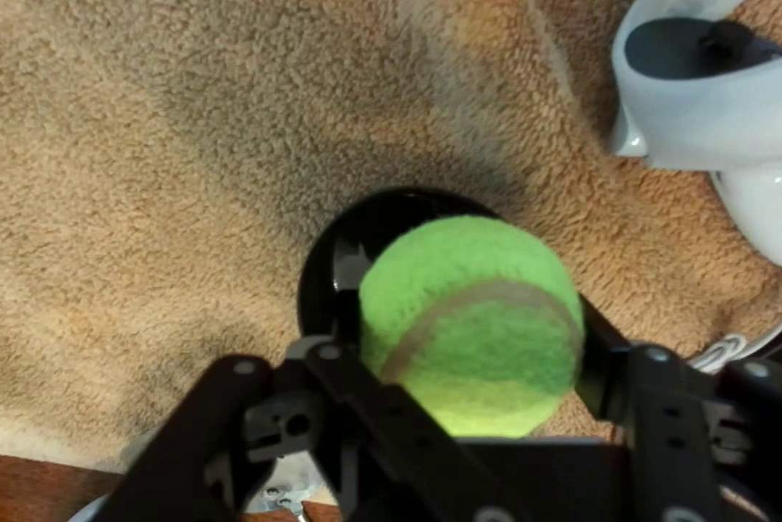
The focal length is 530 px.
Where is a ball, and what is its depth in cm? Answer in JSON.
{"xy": [471, 327], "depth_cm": 13.0}
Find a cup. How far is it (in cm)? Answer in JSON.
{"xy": [391, 213], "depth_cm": 17.5}
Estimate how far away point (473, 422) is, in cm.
14.0
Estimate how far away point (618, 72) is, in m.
0.162
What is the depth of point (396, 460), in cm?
8.2
